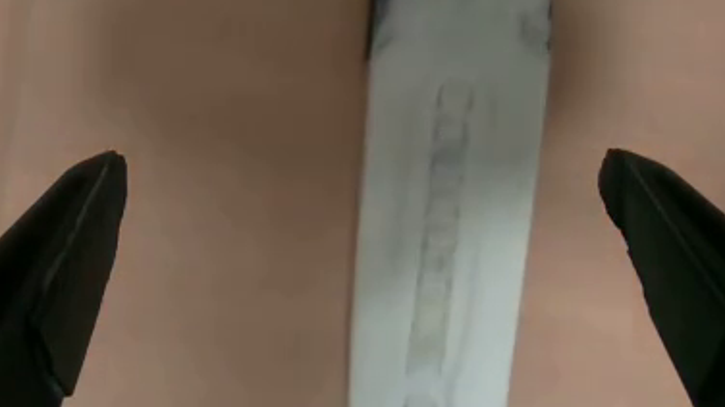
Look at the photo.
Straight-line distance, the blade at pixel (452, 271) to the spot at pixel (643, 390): 7 centimeters.
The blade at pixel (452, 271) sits 18 centimeters from the camera.
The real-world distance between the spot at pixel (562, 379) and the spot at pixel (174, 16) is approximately 15 centimeters.
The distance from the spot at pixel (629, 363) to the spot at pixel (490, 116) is 8 centimeters.
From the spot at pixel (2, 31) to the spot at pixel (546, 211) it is 16 centimeters.
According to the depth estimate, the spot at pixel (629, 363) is 18 centimeters from the camera.
